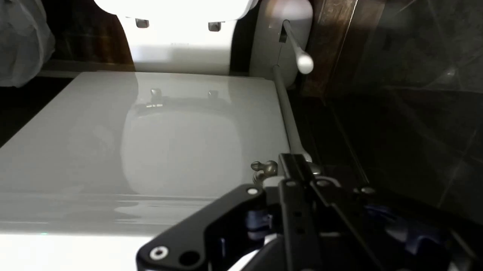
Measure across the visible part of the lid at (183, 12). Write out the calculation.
Real size ≈ 24.7 cm
Edges: (107, 12), (247, 12)
Size in pixels = 247 − 107 = 140 px
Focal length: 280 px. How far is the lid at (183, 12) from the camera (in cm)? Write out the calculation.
Distance from the camera = focal length × real size / size in pixels = 280 × 24.7 / 140 = 49.4 cm
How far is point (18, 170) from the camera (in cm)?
35.0
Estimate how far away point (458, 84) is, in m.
0.889
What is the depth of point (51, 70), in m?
0.883
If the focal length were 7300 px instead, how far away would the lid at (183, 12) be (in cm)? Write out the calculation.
Distance from the camera = focal length × real size / size in pixels = 7300 × 24.7 / 140 = 1287.9 cm
